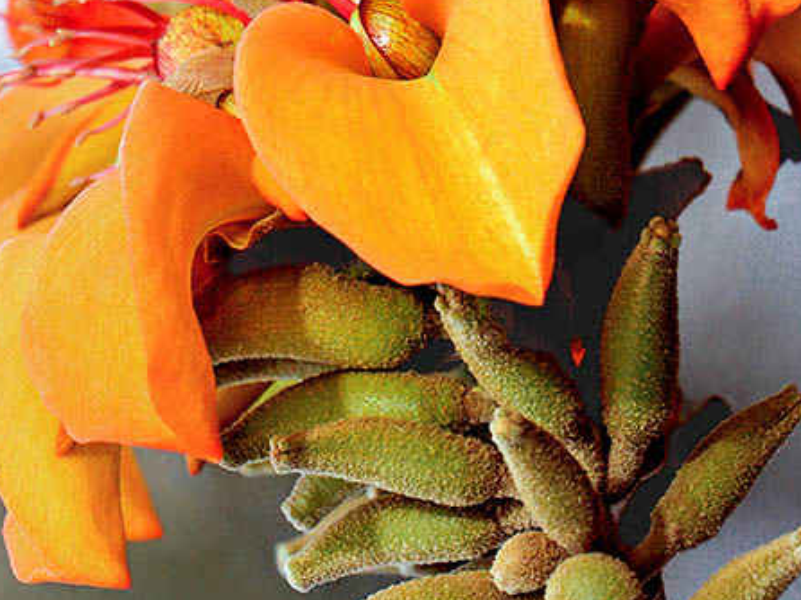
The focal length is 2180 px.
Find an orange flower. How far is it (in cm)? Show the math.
Location: (85, 308)
Endpoints: (67, 581), (92, 85)
Size in the image = √((92 − 67)² + (581 − 85)²) = 497 px
Actual size ≈ 5.3 cm
Depth = focal length × actual size / size in the image = 2180 × 5.3 / 497 = 23.2 cm
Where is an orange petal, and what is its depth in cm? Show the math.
Location: (167, 236)
Endpoints: (182, 96), (182, 448)
Size in the image = 448 − 96 = 352 px
Actual size ≈ 3.6 cm
Depth = focal length × actual size / size in the image = 2180 × 3.6 / 352 = 22.3 cm
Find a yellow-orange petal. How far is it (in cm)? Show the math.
Location: (430, 130)
Endpoints: (300, 4), (541, 299)
Size in the image = √((541 − 300)² + (299 − 4)²) = 381 px
Actual size ≈ 3.7 cm
Depth = focal length × actual size / size in the image = 2180 × 3.7 / 381 = 21.2 cm
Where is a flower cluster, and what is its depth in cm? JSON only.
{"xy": [363, 76], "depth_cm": 22.3}
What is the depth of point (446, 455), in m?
0.235
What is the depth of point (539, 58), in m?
0.209
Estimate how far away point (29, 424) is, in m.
0.238
